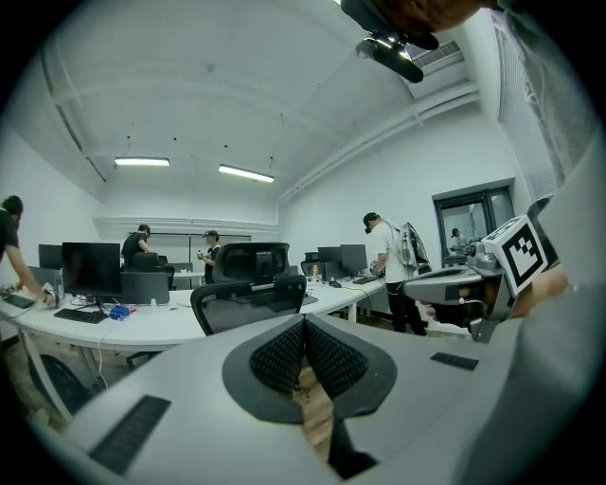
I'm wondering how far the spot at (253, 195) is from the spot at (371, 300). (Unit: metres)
4.09 m
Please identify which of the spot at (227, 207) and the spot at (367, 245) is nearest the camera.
the spot at (367, 245)
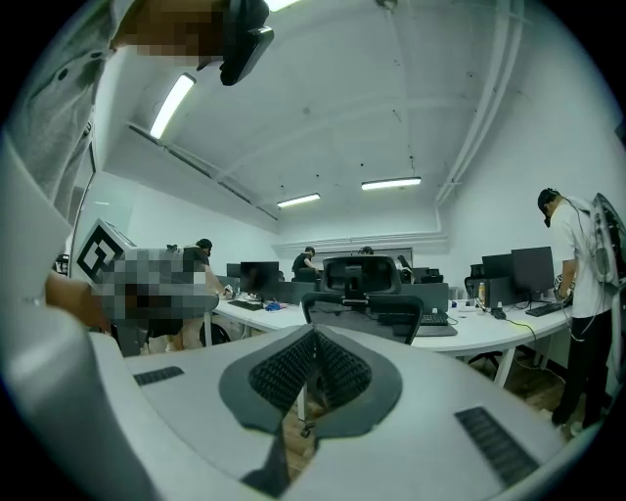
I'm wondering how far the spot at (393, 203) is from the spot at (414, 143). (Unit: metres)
1.76 m
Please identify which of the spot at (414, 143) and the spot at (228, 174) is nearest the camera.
the spot at (414, 143)
